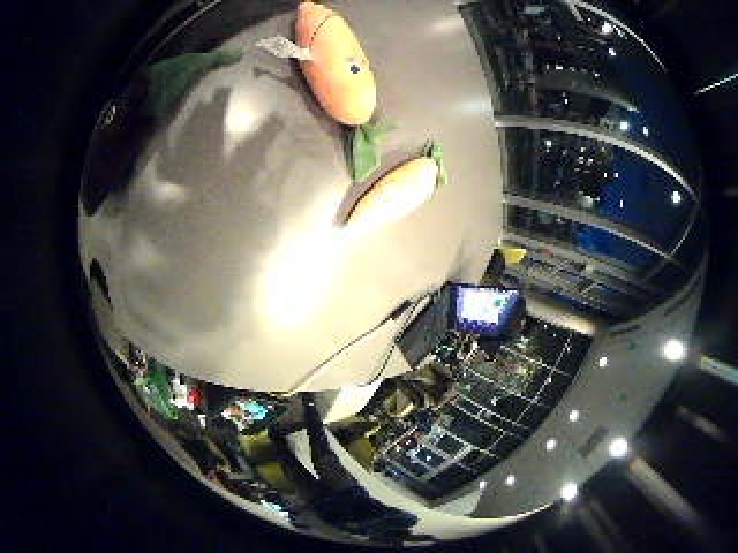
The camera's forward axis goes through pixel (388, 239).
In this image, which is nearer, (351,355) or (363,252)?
(363,252)

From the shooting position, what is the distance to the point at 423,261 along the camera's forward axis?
1.294ft

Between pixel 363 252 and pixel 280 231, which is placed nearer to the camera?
pixel 280 231

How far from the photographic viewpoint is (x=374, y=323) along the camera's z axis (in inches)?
12.91

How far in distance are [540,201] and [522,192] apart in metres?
0.368

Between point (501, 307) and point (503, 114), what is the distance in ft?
6.321

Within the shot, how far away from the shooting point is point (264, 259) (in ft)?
0.518

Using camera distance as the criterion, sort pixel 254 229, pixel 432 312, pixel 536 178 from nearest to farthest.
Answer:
pixel 254 229, pixel 432 312, pixel 536 178

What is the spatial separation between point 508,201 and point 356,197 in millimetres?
2867

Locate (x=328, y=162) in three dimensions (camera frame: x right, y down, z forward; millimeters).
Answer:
(-73, -77, 183)

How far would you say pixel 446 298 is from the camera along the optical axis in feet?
1.768

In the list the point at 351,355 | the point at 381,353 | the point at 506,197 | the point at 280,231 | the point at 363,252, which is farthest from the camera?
the point at 506,197

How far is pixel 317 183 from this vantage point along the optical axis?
0.181 metres

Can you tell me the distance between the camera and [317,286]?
0.215 m

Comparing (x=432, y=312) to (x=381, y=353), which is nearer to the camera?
(x=381, y=353)

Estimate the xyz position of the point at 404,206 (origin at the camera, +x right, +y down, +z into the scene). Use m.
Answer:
(0.015, -0.030, 0.218)

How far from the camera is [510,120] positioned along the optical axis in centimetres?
137.5

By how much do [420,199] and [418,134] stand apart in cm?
12.6

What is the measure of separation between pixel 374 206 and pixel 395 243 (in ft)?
0.389

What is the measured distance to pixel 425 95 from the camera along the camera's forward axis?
0.254 metres

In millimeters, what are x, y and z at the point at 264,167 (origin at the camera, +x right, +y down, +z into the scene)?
(-124, -61, 137)

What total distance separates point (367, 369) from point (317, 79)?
55.2 centimetres

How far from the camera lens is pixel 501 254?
6.515 ft
